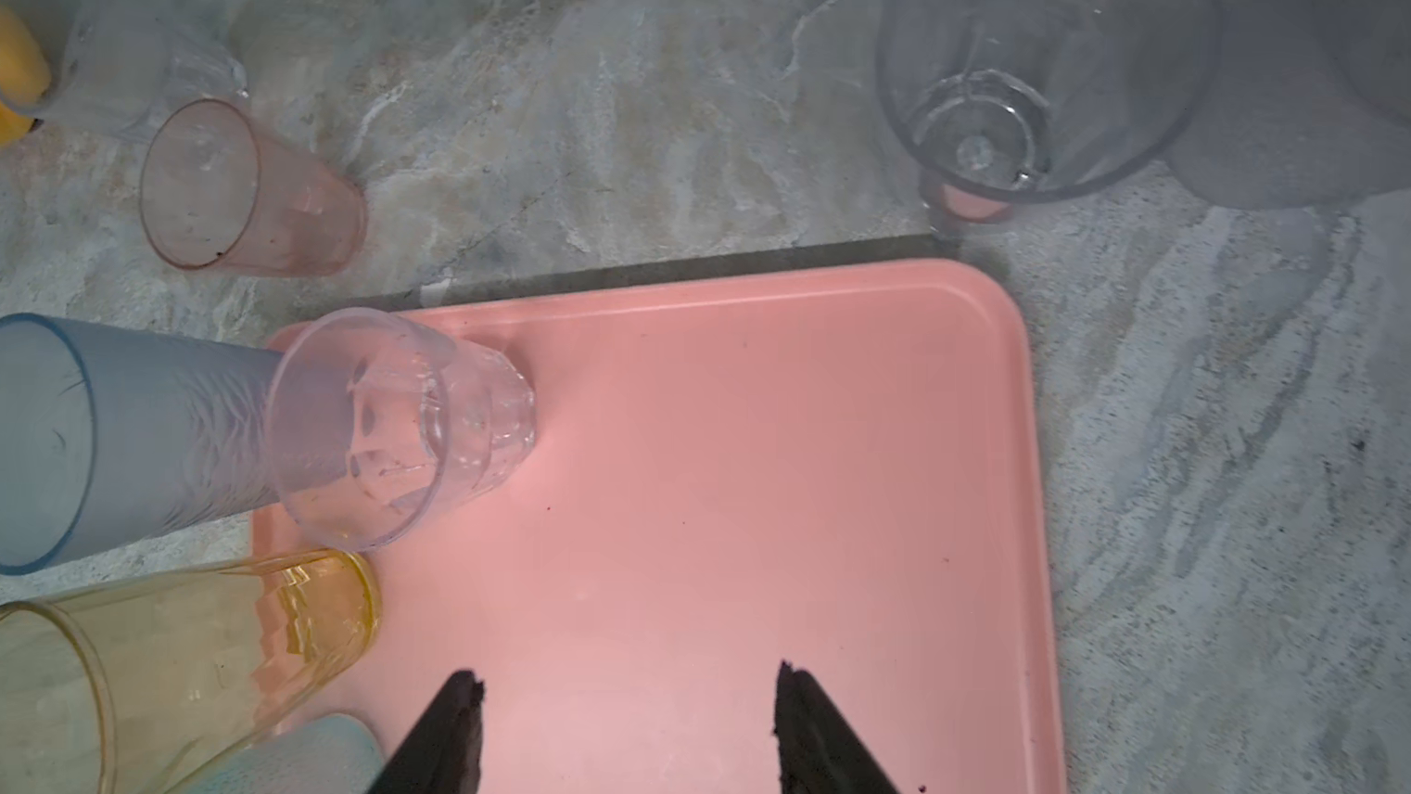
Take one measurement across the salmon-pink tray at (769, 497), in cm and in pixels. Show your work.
Real span ≈ 30.4 cm
Edges: (380, 637), (1047, 581)
Span in the image = √((1047 − 380)² + (637 − 581)²) = 669 px
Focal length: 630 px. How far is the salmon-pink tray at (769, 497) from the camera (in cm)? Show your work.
Depth = focal length × real span ÷ span in the image = 630 × 30.4 ÷ 669 = 28.6 cm
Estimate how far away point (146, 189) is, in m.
0.29
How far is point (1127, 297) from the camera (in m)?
0.24
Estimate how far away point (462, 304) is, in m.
0.31
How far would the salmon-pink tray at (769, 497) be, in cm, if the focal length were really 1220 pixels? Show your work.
Depth = focal length × real span ÷ span in the image = 1220 × 30.4 ÷ 669 = 55.4 cm
